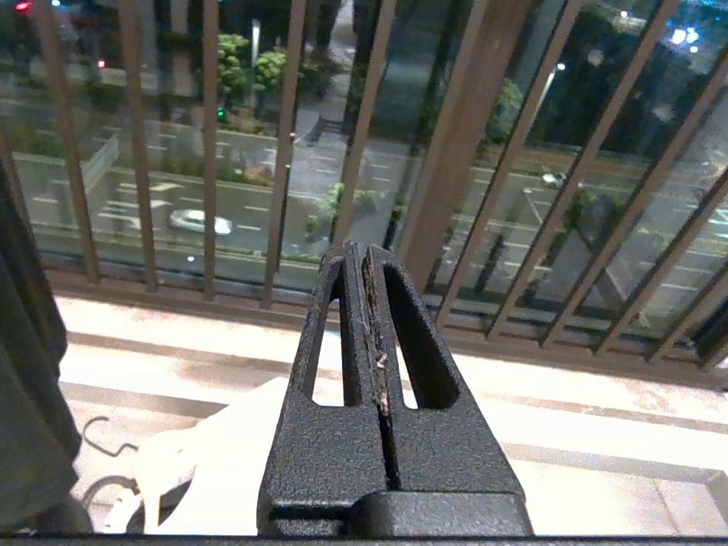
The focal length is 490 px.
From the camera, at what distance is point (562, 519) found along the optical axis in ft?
4.01

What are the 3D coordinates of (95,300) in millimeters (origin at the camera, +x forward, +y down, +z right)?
(1034, 62, -603)

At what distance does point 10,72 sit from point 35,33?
0.290 ft

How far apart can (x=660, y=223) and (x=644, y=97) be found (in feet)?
0.91

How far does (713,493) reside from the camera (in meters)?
1.31

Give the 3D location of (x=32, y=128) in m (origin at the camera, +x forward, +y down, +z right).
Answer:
(0.813, -0.259, -0.593)

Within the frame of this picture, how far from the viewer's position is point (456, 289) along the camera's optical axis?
3.533ft

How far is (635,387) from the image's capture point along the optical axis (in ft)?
3.90

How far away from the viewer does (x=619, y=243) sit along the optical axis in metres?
1.01

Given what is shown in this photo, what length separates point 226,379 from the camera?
113.6 cm

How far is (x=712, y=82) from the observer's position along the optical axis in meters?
0.80

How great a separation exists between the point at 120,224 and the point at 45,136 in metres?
0.22

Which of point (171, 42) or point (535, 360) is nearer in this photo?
point (171, 42)

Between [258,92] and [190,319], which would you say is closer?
[258,92]

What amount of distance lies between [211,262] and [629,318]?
36.27 inches

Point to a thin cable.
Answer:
(108, 452)

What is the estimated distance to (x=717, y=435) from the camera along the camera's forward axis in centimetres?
129.1
